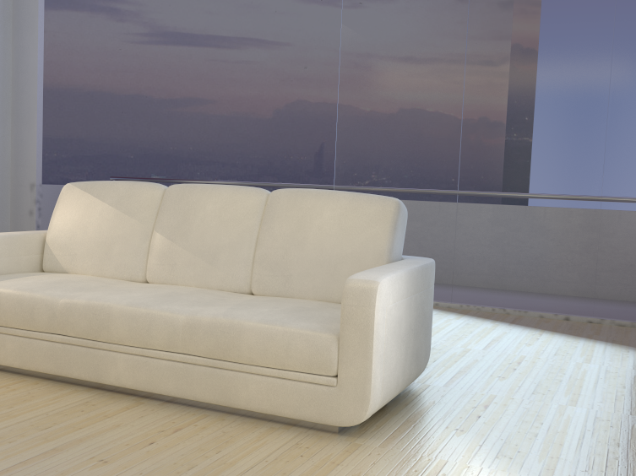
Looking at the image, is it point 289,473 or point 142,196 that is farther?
point 142,196

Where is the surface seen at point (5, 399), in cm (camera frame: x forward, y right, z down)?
(286, -121, 62)

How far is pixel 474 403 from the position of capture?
311 centimetres

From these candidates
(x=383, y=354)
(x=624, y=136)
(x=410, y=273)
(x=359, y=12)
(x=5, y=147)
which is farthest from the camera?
(x=5, y=147)

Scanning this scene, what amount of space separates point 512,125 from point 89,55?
23.0 ft

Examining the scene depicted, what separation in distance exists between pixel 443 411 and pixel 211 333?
972 millimetres

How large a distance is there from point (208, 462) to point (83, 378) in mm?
977

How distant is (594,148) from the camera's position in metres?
5.22

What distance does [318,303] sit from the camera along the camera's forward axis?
10.2ft

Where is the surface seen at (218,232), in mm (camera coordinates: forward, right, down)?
(3455, -461, -25)

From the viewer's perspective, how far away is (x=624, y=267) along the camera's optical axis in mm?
5178

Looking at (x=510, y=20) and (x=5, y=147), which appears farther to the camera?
(x=5, y=147)

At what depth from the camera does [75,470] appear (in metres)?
2.20

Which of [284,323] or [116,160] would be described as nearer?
[284,323]

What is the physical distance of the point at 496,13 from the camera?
17.8 ft

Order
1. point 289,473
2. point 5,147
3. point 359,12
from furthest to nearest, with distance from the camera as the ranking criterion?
1. point 5,147
2. point 359,12
3. point 289,473

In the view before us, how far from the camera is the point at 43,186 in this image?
7269 millimetres

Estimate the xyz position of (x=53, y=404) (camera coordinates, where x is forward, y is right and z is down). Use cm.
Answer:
(282, -101, 64)

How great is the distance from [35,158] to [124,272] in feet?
13.4

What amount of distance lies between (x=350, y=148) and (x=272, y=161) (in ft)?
17.9

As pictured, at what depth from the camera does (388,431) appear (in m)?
2.70

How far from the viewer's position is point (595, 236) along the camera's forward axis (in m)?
5.24

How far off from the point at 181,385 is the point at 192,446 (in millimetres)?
445
